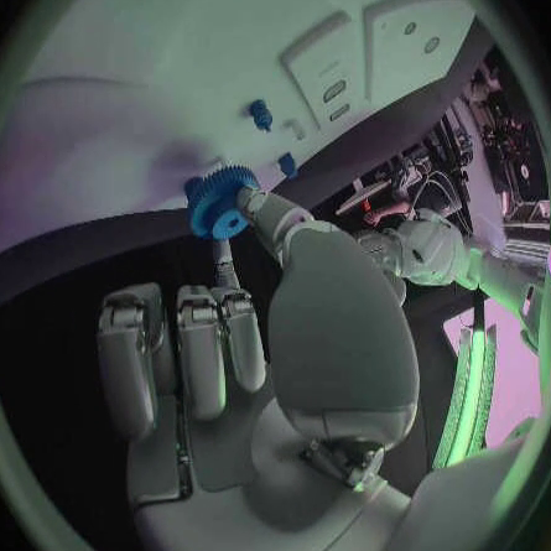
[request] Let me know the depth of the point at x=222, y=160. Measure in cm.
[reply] Roughly 14.3cm.
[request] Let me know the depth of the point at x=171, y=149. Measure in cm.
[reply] Roughly 9.6cm.
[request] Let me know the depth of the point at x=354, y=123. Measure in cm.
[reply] Roughly 17.9cm.
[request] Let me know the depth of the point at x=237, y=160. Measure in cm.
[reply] Roughly 15.5cm.
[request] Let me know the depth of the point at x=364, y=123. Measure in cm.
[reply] Roughly 19.0cm.
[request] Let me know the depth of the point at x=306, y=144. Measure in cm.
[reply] Roughly 19.1cm.
